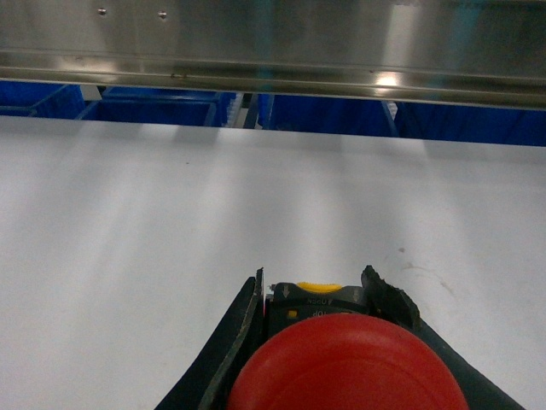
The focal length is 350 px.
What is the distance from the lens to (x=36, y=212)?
0.359 metres

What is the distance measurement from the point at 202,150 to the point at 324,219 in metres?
0.177

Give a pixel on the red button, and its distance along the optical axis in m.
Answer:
(346, 362), 0.060 m

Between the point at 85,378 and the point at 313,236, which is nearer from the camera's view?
the point at 85,378

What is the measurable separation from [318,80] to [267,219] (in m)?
0.152

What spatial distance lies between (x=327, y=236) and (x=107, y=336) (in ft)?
0.706

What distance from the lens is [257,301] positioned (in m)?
0.081

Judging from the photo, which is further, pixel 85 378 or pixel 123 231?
pixel 123 231

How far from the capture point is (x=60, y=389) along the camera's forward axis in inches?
9.93

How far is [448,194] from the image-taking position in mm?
391

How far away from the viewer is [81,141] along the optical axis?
0.434 metres

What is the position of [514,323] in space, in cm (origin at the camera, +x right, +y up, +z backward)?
(20.3, -9.6, -29.8)

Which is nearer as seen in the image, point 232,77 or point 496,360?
point 496,360

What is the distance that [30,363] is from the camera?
264 millimetres

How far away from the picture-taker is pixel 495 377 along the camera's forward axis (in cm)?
27.0

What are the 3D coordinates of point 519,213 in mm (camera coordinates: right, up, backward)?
(262, -1, -376)

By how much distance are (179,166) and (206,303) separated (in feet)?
0.600

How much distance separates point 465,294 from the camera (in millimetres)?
314
